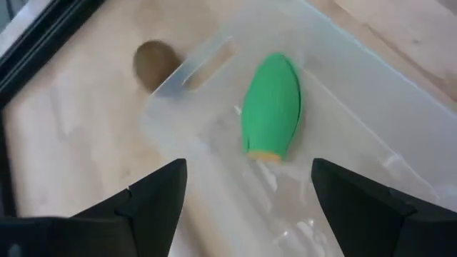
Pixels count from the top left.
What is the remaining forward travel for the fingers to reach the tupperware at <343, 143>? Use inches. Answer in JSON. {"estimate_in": 3.0}
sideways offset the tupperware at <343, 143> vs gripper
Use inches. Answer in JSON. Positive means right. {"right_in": 3.2}
